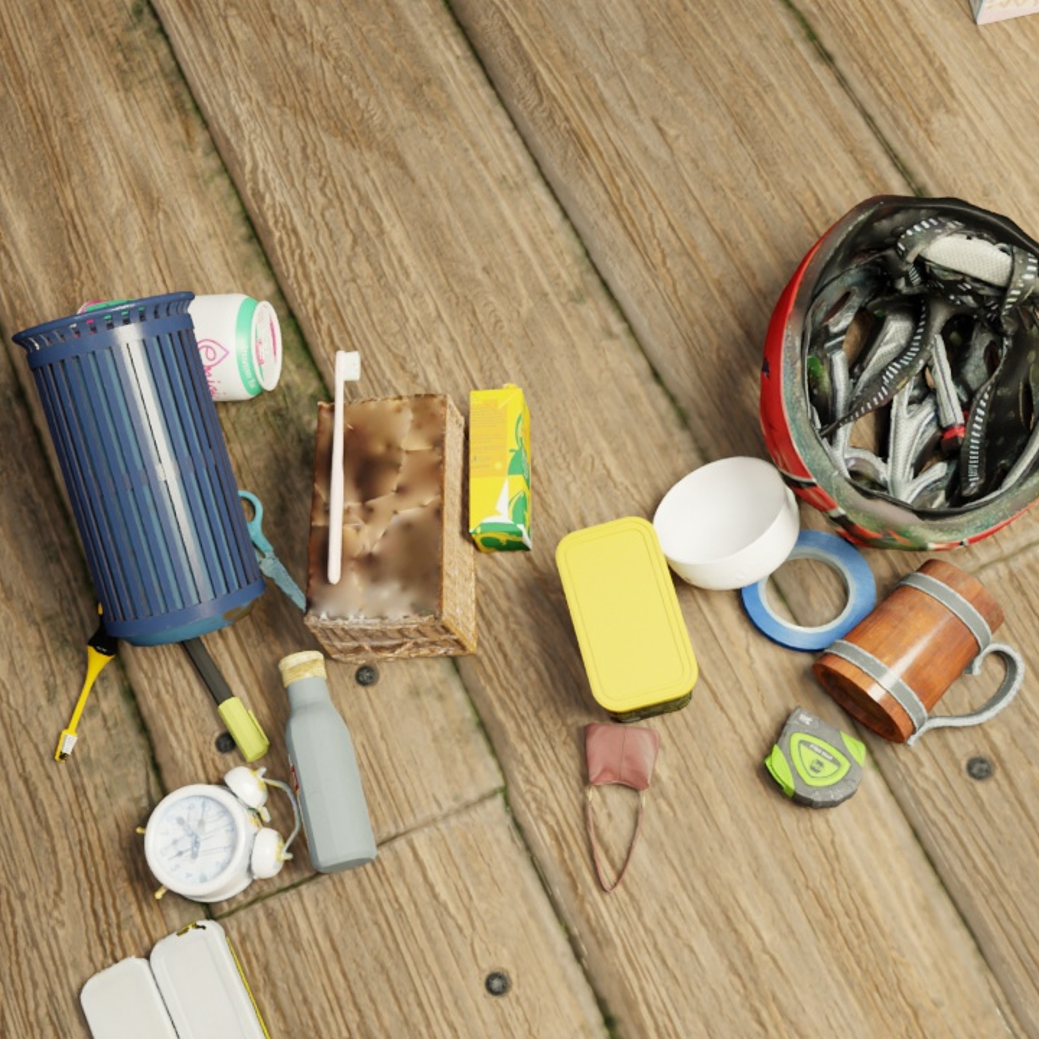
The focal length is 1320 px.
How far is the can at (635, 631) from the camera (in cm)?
96.1
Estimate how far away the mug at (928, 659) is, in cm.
92.7
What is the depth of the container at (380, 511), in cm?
101.6
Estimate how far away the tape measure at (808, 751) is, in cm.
93.9
